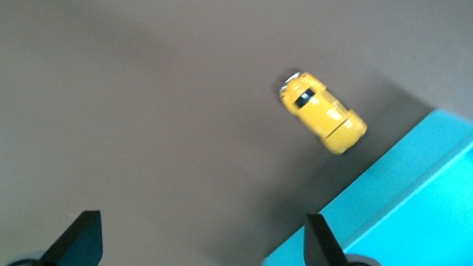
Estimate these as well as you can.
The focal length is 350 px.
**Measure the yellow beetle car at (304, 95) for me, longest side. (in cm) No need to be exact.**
10 cm

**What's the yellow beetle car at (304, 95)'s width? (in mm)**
44 mm

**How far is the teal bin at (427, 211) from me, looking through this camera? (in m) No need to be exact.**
0.43 m

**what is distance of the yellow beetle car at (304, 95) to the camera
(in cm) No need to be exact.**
37 cm

